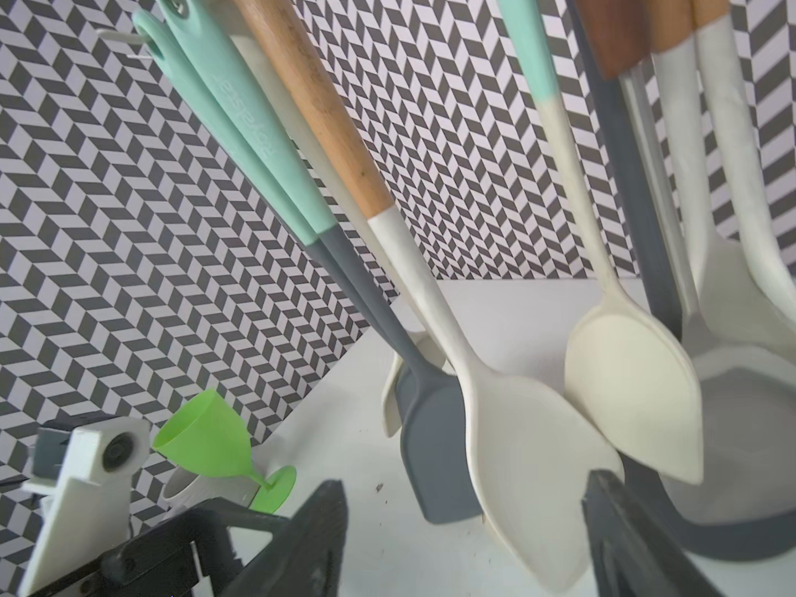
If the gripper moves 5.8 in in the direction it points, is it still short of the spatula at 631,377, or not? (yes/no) No.
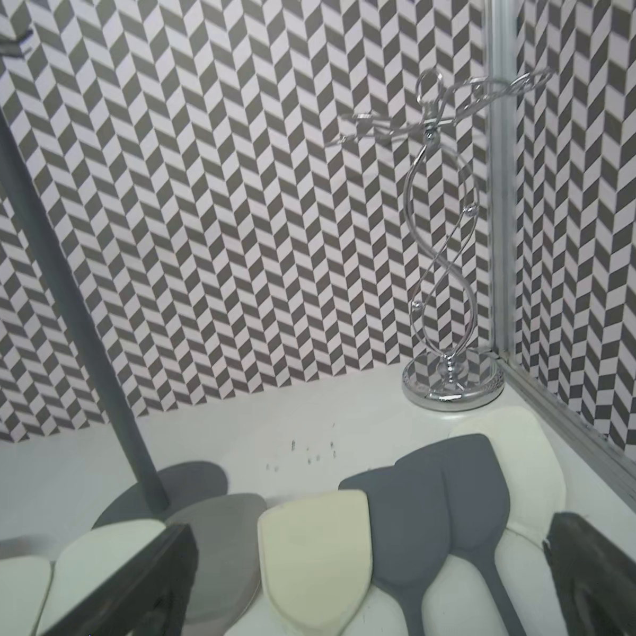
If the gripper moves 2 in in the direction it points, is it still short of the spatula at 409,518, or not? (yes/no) Yes.
